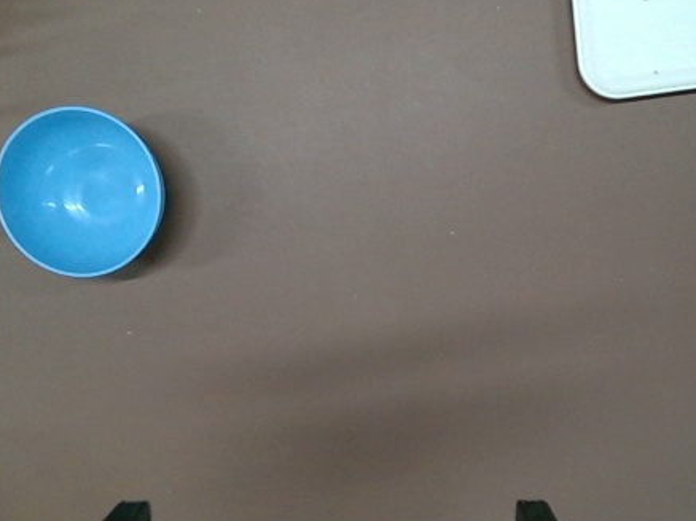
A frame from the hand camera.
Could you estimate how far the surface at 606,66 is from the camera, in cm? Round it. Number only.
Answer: 52
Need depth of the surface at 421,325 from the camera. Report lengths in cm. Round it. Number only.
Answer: 55
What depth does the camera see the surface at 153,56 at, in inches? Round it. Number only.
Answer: 21
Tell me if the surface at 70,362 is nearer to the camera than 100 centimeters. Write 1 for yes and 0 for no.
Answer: 1
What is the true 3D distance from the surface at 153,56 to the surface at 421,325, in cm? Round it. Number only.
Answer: 33
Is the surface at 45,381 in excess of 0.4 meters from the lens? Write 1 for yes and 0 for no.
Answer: 1
